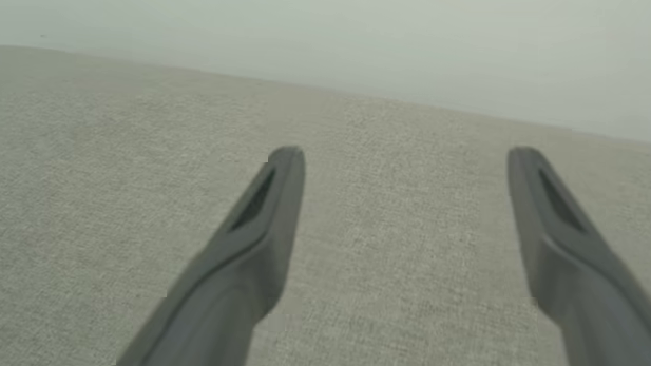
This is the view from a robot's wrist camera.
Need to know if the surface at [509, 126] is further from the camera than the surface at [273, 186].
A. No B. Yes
B
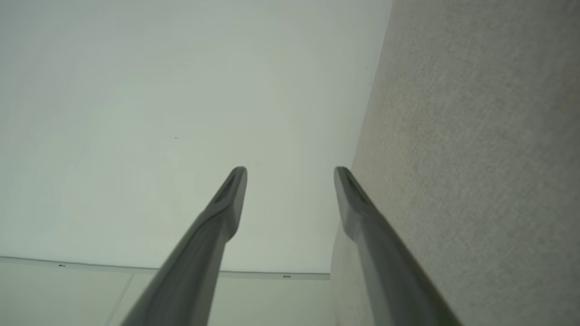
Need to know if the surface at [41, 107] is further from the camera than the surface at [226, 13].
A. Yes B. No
A
